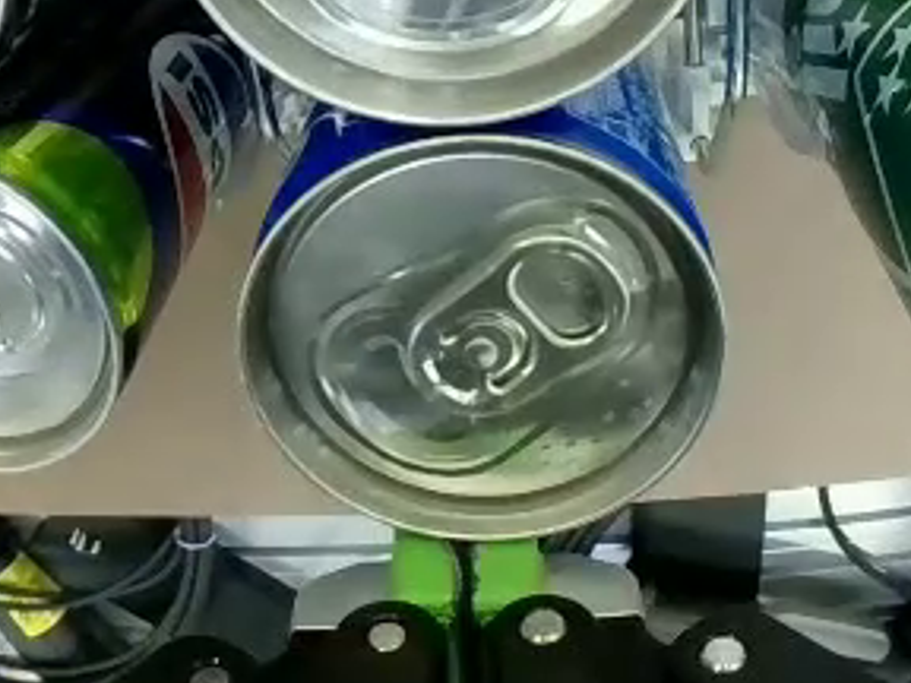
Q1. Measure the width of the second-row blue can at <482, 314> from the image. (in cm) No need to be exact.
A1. about 5 cm

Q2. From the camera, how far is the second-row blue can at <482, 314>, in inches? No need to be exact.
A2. about 5 in

